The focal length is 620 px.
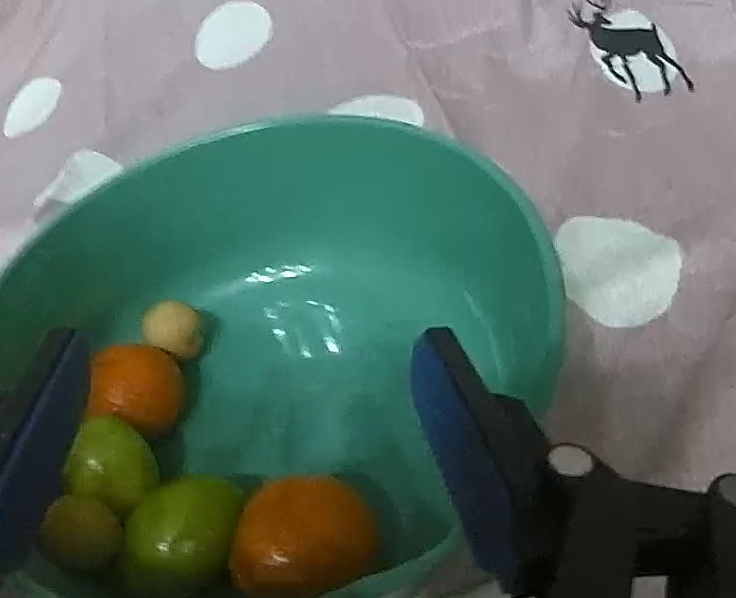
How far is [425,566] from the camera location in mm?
121

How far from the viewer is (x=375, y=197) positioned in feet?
0.816

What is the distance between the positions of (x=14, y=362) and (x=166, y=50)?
35.9 centimetres

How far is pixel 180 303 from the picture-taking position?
0.266m

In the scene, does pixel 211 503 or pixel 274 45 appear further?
pixel 274 45

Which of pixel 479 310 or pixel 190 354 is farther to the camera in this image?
pixel 190 354

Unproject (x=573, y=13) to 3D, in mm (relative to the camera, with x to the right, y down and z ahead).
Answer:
(155, -194, 390)

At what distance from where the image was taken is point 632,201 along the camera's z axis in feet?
0.974

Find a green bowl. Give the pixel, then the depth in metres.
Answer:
(514,250), 0.192 metres

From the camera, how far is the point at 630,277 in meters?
0.262

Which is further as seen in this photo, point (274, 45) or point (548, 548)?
point (274, 45)

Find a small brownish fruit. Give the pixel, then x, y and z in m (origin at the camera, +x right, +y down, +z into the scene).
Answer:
(81, 532), at (-0.085, 0.078, 0.169)

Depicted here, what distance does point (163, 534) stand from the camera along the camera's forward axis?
0.176 m

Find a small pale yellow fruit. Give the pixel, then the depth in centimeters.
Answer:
[171, 327], 25.5 centimeters

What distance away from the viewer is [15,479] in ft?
0.234

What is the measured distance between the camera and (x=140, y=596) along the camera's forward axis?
0.174 m

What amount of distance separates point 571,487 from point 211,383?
0.198 m

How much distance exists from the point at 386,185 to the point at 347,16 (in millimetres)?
267

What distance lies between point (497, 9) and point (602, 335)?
278mm

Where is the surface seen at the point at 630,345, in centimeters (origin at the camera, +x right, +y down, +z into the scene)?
(10.9, 2.3, 23.9)
